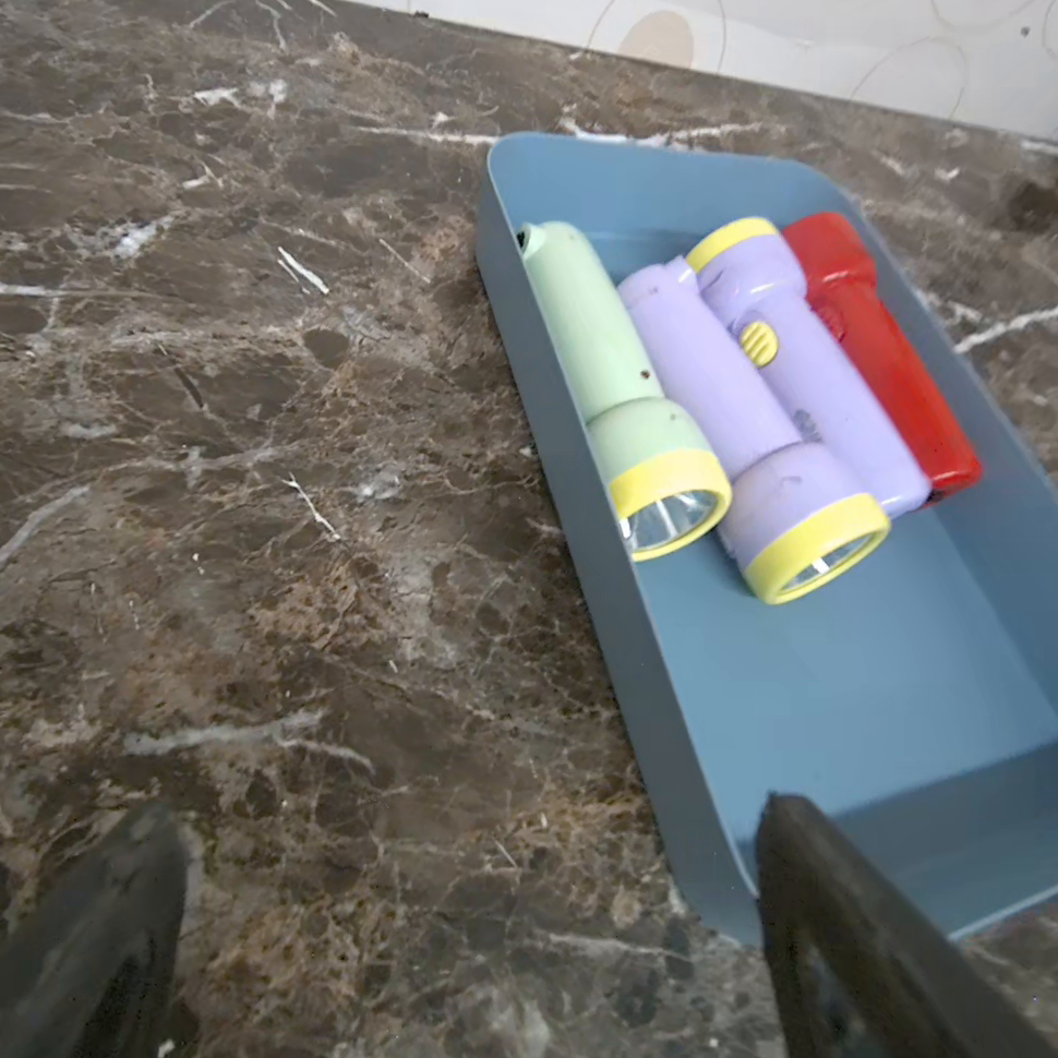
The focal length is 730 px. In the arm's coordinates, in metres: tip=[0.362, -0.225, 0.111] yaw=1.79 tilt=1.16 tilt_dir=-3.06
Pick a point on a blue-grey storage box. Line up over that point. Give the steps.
Blue-grey storage box: at (968, 697)
Going straight down, the gripper lands at: (342, 933)
Error right in the picture: about 0.211 m
Error up in the picture: about 0.070 m
Picture right, in the arm's axes = (cos(yaw), sin(yaw)) = (cos(1.79), sin(1.79)) = (-0.217, 0.976)
Picture up, in the arm's axes = (-sin(yaw), cos(yaw)) = (-0.976, -0.217)
Move = error right * picture right + error up * picture up = 0.211 * (-0.217, 0.976) + 0.070 * (-0.976, -0.217) = (-0.114, 0.191) m
New position = tip + move = (0.362, -0.225) + (-0.114, 0.191) = (0.248, -0.034) m
Length of the move = sqrt((-0.114)^2 + 0.191^2) = 0.222 m
Already lined up (within 0.02 m)? 0.222 >= 0.02, so no
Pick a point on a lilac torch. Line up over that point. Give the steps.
Lilac torch: at (749, 271)
Going straight down, the gripper lands at: (342, 933)
Error right in the picture: about 0.130 m
Error up in the picture: about 0.204 m
Picture right, in the arm's axes = (cos(yaw), sin(yaw)) = (cos(1.79), sin(1.79)) = (-0.217, 0.976)
Picture up, in the arm's axes = (-sin(yaw), cos(yaw)) = (-0.976, -0.217)
Move = error right * picture right + error up * picture up = 0.130 * (-0.217, 0.976) + 0.204 * (-0.976, -0.217) = (-0.227, 0.083) m
New position = tip + move = (0.362, -0.225) + (-0.227, 0.083) = (0.135, -0.142) m
Length of the move = sqrt((-0.227)^2 + 0.083^2) = 0.242 m
Already lined up (within 0.02 m)? 0.242 >= 0.02, so no
